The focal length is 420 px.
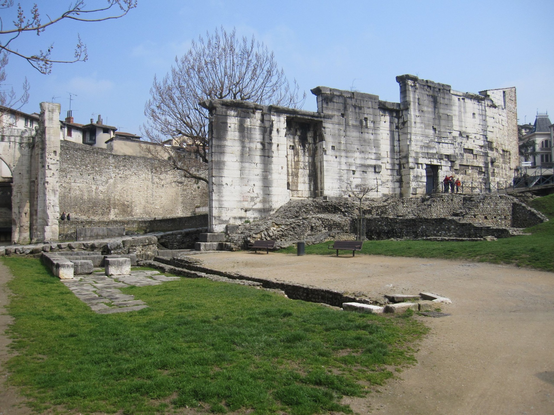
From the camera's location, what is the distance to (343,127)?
22.4 metres

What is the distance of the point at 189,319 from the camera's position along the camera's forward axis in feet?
19.4

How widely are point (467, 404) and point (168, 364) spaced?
277cm

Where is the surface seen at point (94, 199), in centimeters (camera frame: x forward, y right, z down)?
(3341, -1439, -61)

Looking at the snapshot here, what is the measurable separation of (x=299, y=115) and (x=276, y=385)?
1852 centimetres

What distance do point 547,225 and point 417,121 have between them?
398 inches

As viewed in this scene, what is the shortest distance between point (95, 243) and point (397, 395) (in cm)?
1654

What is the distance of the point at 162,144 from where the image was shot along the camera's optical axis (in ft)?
84.1

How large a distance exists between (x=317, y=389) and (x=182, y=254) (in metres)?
13.5

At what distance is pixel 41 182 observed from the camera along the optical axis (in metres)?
27.0

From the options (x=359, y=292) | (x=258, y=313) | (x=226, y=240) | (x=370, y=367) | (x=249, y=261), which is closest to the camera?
(x=370, y=367)

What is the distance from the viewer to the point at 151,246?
1914cm

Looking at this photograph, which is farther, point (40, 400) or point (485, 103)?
point (485, 103)

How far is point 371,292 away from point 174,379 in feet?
15.7

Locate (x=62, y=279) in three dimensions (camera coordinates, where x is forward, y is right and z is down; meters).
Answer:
(10.79, -5.47, 1.84)

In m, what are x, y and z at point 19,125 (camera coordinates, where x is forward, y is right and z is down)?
(40.16, -24.47, -7.84)

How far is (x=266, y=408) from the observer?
3.45 m

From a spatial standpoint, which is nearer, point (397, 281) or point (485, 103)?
point (397, 281)

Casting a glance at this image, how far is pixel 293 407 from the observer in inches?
136

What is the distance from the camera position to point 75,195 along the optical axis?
106 feet

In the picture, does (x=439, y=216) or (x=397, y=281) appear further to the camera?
(x=439, y=216)

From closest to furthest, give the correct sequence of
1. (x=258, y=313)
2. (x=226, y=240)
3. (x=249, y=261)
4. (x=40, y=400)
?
(x=40, y=400) → (x=258, y=313) → (x=249, y=261) → (x=226, y=240)

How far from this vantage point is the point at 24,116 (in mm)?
40938
